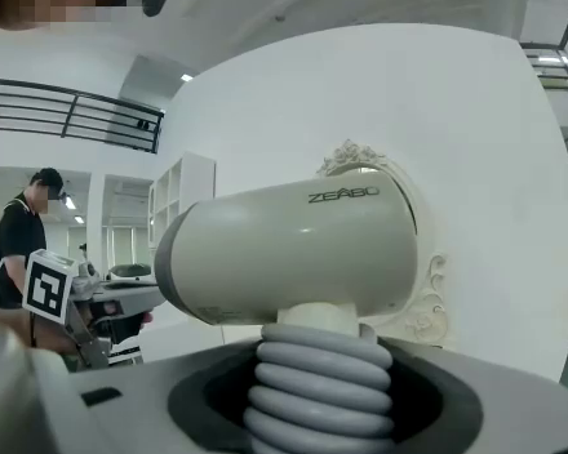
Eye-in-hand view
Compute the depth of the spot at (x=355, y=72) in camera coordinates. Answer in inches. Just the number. 28.1
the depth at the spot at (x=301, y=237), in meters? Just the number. 0.084
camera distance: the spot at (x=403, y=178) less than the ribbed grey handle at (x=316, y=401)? No
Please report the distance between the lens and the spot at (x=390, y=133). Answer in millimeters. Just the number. 604
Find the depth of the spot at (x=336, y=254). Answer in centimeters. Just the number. 7.9
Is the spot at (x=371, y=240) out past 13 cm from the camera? No
